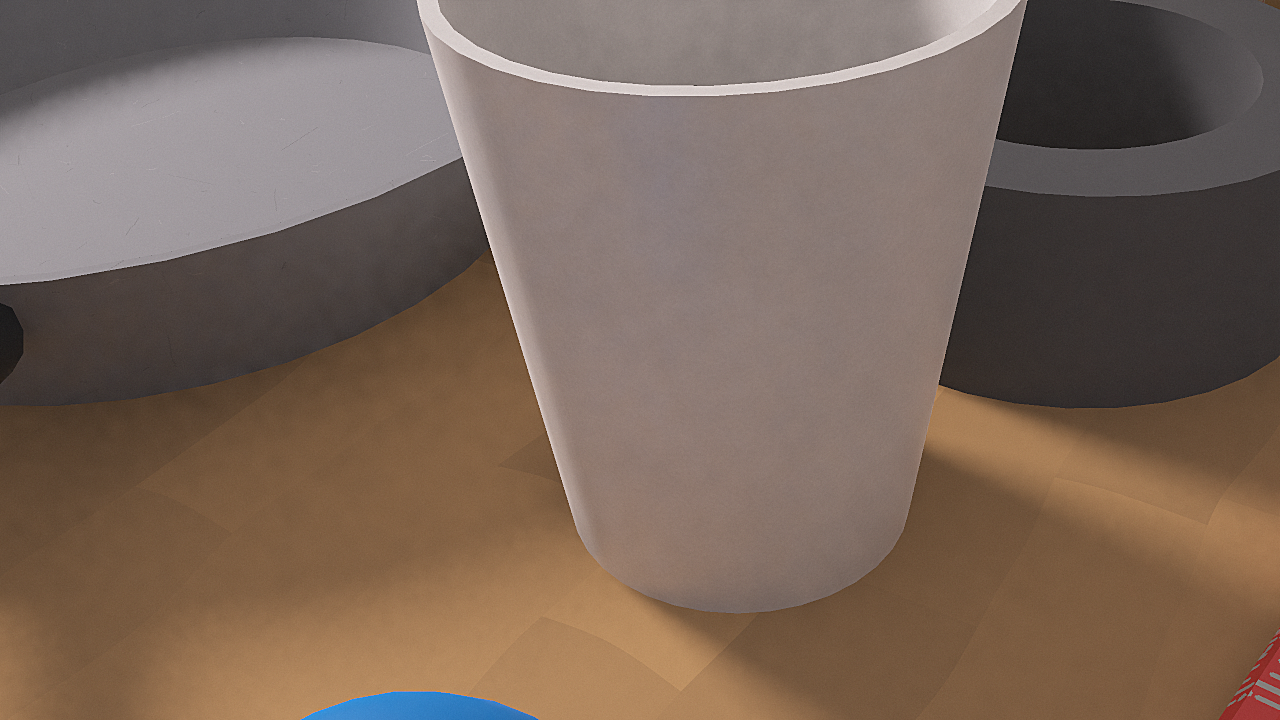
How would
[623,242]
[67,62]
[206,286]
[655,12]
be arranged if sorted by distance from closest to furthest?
[623,242] → [655,12] → [206,286] → [67,62]

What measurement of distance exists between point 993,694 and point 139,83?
0.33 m

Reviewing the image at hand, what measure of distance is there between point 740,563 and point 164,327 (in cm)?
13.0

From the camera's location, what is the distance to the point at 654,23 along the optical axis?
0.863 feet

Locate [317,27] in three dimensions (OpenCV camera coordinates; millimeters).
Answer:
(-102, -105, 465)

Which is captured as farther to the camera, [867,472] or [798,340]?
[867,472]

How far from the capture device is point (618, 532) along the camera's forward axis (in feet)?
0.82

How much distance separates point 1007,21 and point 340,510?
15.5cm

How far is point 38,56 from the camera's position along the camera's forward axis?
452 millimetres

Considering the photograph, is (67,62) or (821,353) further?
(67,62)

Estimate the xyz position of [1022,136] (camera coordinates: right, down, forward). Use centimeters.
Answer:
(9.4, -5.5, 36.1)

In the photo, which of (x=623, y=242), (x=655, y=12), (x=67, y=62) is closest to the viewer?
(x=623, y=242)

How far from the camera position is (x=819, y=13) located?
25.9 centimetres

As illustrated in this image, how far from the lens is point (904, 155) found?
19.5 centimetres

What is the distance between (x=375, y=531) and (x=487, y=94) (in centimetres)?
10.8

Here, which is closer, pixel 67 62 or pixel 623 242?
pixel 623 242

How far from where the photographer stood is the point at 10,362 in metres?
0.28

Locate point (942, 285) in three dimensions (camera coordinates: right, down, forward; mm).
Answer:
(46, -11, 222)

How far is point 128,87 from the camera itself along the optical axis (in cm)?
44.3

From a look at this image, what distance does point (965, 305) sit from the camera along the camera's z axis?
0.941 feet

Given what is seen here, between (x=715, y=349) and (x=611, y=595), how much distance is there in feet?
0.22

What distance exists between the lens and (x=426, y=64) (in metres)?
0.44

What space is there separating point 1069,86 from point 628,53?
13.7 cm
